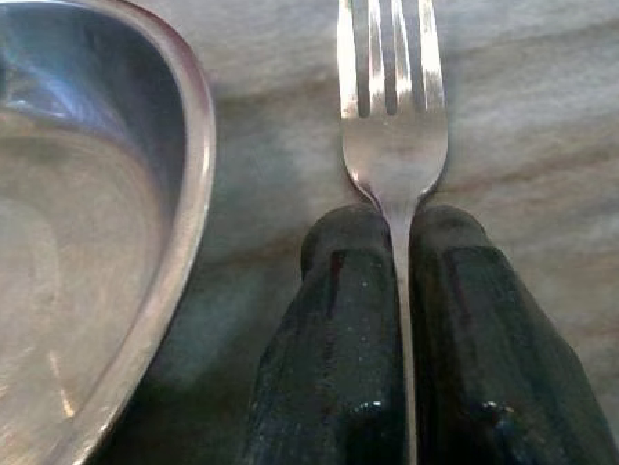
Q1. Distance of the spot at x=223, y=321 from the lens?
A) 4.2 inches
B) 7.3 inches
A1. A)

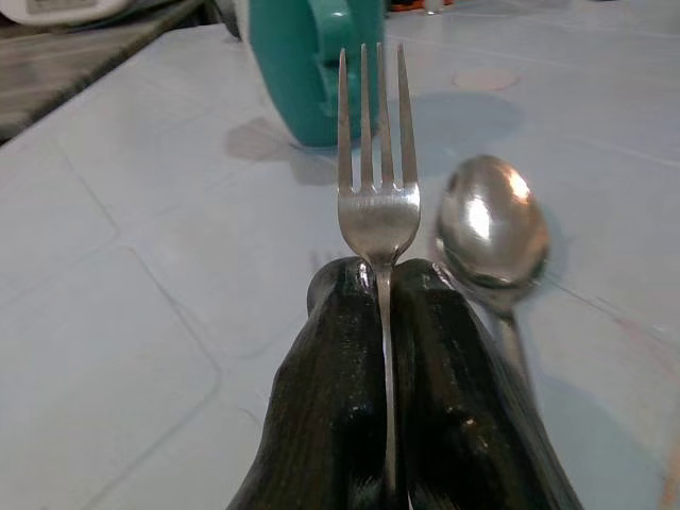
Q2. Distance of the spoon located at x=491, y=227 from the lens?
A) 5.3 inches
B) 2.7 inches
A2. A)

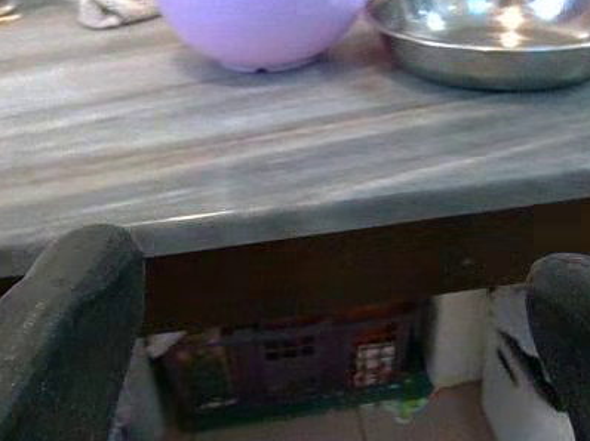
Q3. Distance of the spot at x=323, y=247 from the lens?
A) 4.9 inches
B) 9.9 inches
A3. B)

